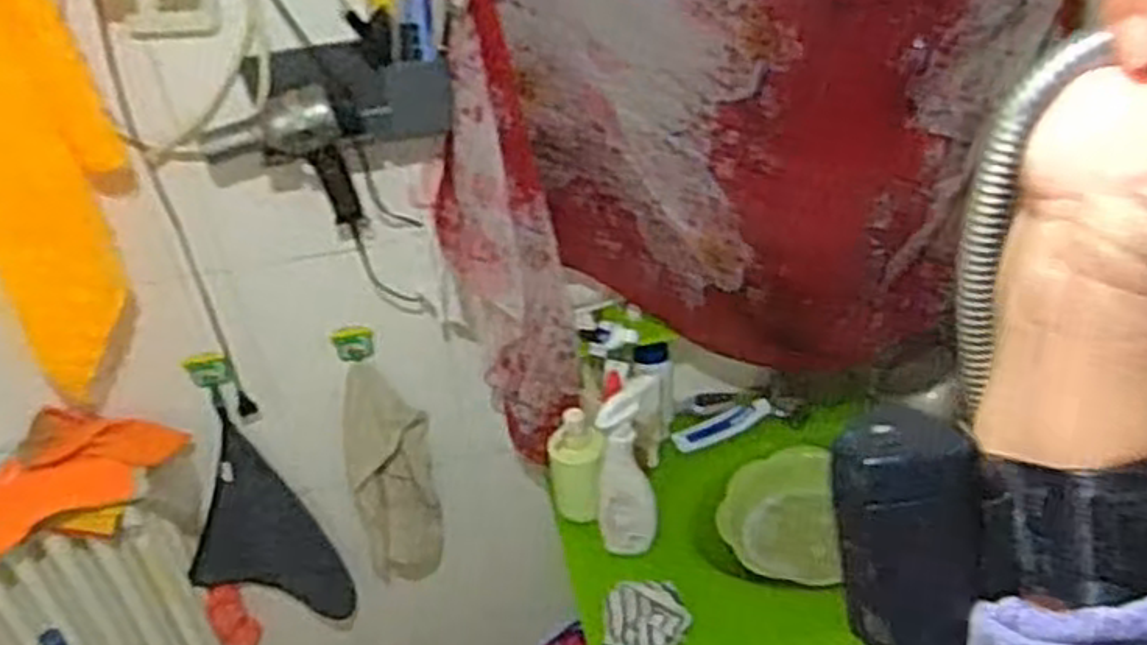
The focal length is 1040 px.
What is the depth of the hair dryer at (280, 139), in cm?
123.4
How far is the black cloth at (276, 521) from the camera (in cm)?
159.0
